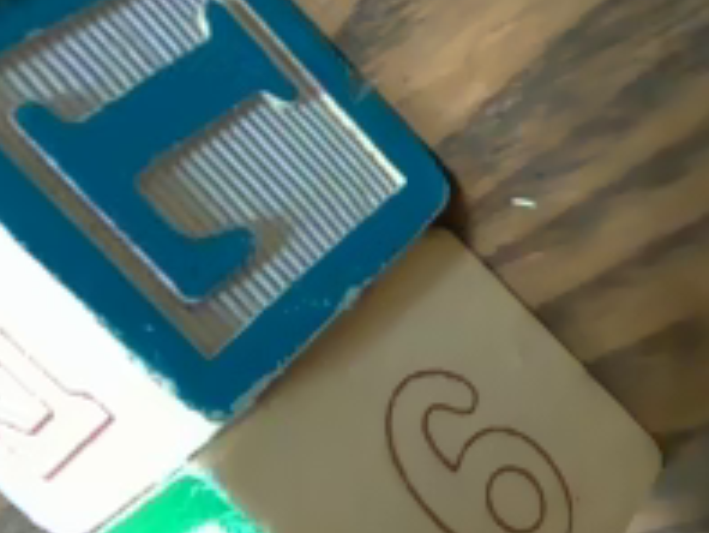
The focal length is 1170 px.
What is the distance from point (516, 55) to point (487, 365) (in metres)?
0.025

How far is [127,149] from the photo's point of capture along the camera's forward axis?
8.1 cm

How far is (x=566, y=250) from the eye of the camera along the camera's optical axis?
0.091m

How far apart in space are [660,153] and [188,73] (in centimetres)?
3.3

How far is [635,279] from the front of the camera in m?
0.089

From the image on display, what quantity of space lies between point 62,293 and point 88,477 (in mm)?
18

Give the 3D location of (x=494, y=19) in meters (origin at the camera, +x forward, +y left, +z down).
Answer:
(0.083, -0.010, -0.017)

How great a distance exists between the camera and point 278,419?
0.084 meters

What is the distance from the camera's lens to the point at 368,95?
9.2 centimetres

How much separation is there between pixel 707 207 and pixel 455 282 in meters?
0.022

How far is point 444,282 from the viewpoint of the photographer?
94 mm

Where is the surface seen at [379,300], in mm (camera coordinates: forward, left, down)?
(90, -2, 3)

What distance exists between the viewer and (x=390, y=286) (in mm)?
91

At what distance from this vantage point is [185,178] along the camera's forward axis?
0.269ft

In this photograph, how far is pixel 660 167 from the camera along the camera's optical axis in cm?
8.2

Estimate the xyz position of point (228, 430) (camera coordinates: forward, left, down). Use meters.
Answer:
(0.082, 0.008, 0.011)
